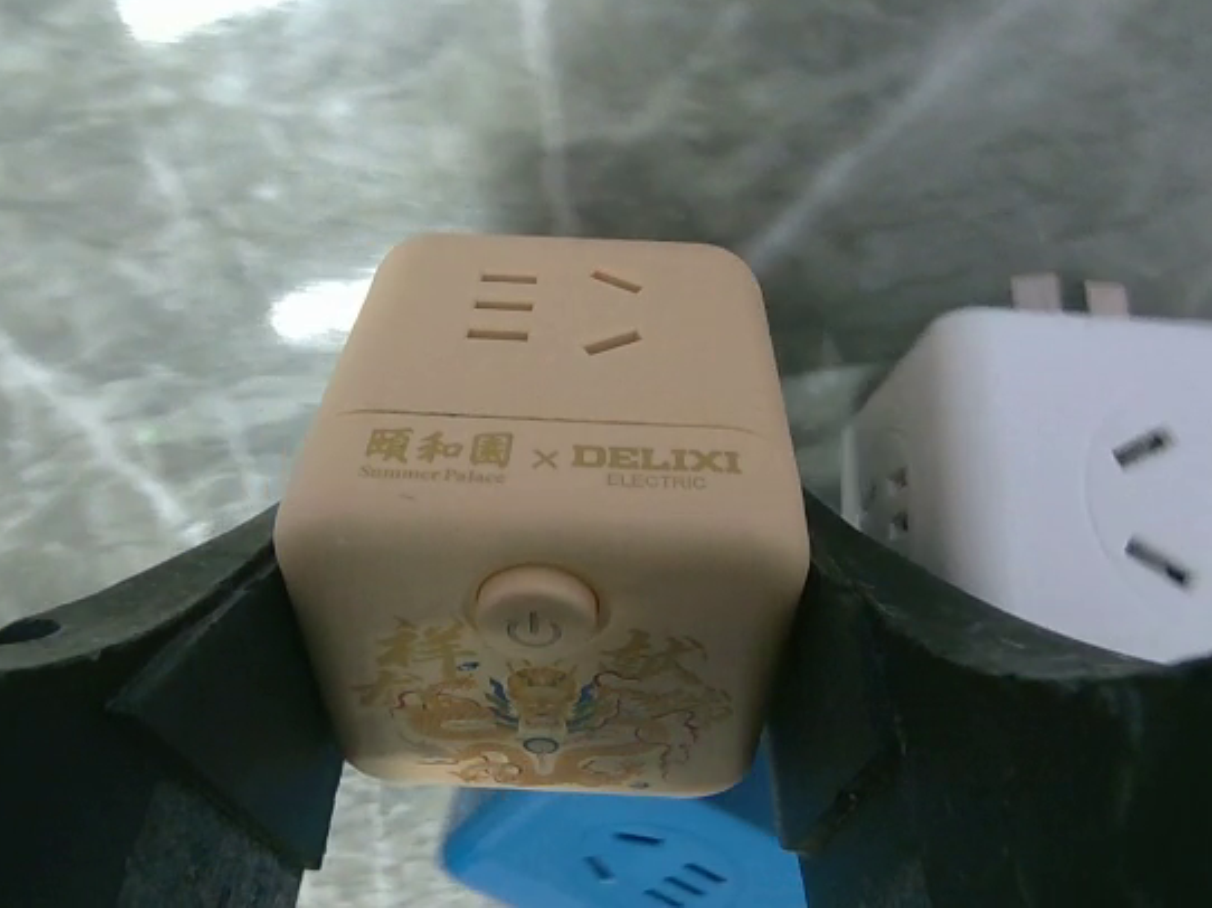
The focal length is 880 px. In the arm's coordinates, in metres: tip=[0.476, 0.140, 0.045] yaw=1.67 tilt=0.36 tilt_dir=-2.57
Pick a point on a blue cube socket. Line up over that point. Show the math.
Blue cube socket: at (535, 850)
Going straight down, the gripper lands at: (558, 475)
Gap right in the image ≈ 0.001 m
Gap up in the image ≈ -0.061 m
Image right, in the arm's axes = (cos(yaw), sin(yaw)) = (cos(1.67), sin(1.67)) = (-0.099, 0.995)
Image up, in the arm's axes = (-sin(yaw), cos(yaw)) = (-0.995, -0.099)
Move = gap right × image right + gap up × image up = 0.001 × (-0.099, 0.995) + (-0.061) × (-0.995, -0.099) = (0.061, 0.007) m
Goal = tip + move = (0.476, 0.140) + (0.061, 0.007) = (0.537, 0.147) m
Distance to move = √(0.061² + 0.007²) = 0.061 m
Lined up to begin with (within 0.02 m)? 0.061 ≥ 0.02, so no
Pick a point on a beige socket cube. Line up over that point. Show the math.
Beige socket cube: at (540, 528)
Going straight down, the gripper lands at: (558, 475)
Gap right in the image ≈ 0.009 m, ignoring height (the point only appears left of the landing spot because of the viewpoint)
Gap up in the image ≈ 0.032 m, ignoring height (the point only appears below the landing spot because of the viewpoint)
Image right, in the arm's axes = (cos(yaw), sin(yaw)) = (cos(1.67), sin(1.67)) = (-0.099, 0.995)
Image up, in the arm's axes = (-sin(yaw), cos(yaw)) = (-0.995, -0.099)
Move = gap right × image right + gap up × image up = 0.009 × (-0.099, 0.995) + 0.032 × (-0.995, -0.099) = (-0.033, 0.006) m
Goal = tip + move = (0.476, 0.140) + (-0.033, 0.006) = (0.443, 0.146) m
Distance to move = √((-0.033)² + 0.006²) = 0.034 m
Lined up to begin with (within 0.02 m)? 0.034 ≥ 0.02, so no
